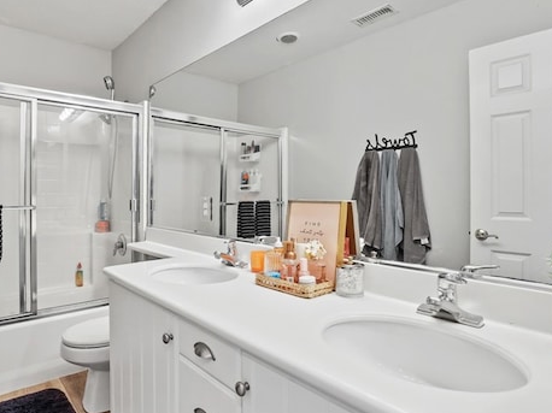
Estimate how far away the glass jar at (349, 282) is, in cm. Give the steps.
Opposite edges: (349, 263), (349, 297)
True size ≈ 10.8 cm
Apparent size = 297 - 263 = 34 px
Focal length ≈ 360 px
Depth = focal length · true size / apparent size = 360 · 10.8 / 34 = 114.4 cm
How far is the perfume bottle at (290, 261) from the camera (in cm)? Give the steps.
Opposite edges: (290, 239), (289, 281)
True size ≈ 14.6 cm
Apparent size = √((290 - 289)² + (281 - 239)²) = 42 px
Depth = focal length · true size / apparent size = 360 · 14.6 / 42 = 125.1 cm
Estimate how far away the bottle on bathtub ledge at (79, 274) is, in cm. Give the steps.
Opposite edges: (79, 262), (79, 287)
True size ≈ 20.8 cm
Apparent size = 287 - 262 = 25 px
Depth = focal length · true size / apparent size = 360 · 20.8 / 25 = 299.5 cm
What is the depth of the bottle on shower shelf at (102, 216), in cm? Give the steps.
Opposite edges: (102, 201), (102, 232)
True size ≈ 25.0 cm
Apparent size = 232 - 201 = 31 px
Depth = focal length · true size / apparent size = 360 · 25.0 / 31 = 290.3 cm
